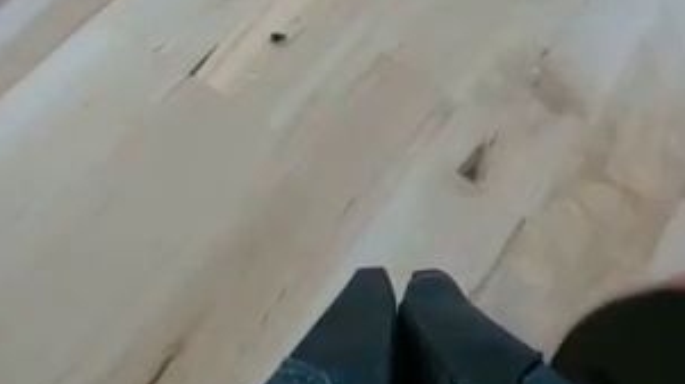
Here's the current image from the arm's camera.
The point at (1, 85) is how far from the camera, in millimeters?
259mm

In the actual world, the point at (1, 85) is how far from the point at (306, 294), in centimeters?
13.2cm

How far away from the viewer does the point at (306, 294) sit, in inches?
9.5in

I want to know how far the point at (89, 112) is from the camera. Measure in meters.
0.259m

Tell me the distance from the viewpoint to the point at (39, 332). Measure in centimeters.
22.5cm

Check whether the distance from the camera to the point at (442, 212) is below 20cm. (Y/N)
N

